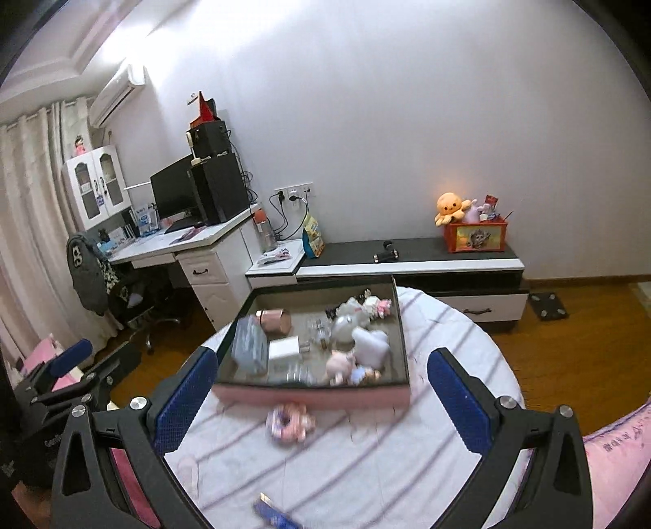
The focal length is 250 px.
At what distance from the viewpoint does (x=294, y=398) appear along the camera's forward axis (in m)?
0.291

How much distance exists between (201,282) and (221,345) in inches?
40.43

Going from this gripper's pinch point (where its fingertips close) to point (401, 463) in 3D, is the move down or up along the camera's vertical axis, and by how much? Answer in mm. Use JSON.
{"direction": "down", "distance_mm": 165}

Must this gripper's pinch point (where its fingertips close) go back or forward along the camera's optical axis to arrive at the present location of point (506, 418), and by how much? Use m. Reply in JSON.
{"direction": "back", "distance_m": 0.076}

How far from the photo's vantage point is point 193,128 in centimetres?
105.2

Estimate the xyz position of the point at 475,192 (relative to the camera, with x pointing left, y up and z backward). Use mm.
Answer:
(-854, 476, -1134)

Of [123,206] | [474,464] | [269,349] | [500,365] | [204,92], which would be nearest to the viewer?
[474,464]

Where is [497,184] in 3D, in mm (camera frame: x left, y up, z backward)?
(-979, 526, -1062)

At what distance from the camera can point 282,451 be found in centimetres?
25.2

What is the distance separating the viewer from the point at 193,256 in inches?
46.36

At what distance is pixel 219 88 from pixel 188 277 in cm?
119.9

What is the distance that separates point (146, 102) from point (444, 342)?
238.3 cm

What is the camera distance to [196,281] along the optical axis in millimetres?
1269

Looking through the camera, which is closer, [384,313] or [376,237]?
[384,313]

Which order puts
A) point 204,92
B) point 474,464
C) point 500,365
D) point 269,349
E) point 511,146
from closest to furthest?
point 474,464 → point 500,365 → point 269,349 → point 511,146 → point 204,92

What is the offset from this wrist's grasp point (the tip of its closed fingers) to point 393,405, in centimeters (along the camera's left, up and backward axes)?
(-8.8, -11.9, -14.5)

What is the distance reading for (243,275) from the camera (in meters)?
1.347

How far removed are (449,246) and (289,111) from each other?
1.131 metres

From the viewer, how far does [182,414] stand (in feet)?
0.229

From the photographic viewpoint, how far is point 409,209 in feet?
4.269

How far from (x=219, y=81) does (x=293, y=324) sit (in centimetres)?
159.4

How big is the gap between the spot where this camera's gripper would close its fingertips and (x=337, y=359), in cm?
20.1

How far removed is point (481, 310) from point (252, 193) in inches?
58.49

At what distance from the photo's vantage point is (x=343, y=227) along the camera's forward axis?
1466 mm

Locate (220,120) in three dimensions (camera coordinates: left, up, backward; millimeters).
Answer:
(580, 916, -1156)

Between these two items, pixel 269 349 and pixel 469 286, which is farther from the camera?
pixel 469 286

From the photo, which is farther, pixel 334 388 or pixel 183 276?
pixel 183 276
